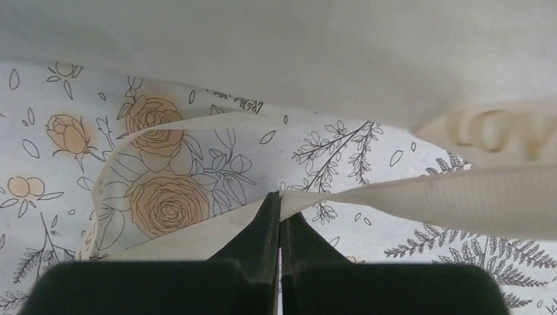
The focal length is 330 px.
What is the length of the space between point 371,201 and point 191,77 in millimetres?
99

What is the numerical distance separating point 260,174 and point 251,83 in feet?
0.137

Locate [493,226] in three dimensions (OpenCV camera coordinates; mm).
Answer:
(104, 33, 156)

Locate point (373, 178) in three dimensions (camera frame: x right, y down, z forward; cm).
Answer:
(4.5, 1.0, 15.5)

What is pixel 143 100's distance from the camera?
5.76 inches

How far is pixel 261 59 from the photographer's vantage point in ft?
0.463

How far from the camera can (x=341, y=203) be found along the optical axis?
158 mm

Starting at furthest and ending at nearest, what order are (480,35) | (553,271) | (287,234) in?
(553,271)
(480,35)
(287,234)

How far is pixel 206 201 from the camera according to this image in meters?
0.160

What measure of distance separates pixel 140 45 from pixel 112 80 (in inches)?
0.79

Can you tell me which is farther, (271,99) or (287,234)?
(271,99)

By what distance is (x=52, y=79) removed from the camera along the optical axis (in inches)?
5.70

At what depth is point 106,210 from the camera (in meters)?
0.163

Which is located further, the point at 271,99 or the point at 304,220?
the point at 271,99

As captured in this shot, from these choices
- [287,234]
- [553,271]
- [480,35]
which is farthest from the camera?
[553,271]

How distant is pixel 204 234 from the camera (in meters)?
0.165

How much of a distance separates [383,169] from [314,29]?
70 mm

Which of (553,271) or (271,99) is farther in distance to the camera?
(553,271)

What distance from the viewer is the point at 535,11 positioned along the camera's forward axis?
0.129m

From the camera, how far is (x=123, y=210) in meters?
0.162

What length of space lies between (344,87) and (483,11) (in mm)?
62

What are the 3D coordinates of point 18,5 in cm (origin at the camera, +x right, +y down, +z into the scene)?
(-10.5, -6.1, 13.6)

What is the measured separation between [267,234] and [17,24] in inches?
5.35
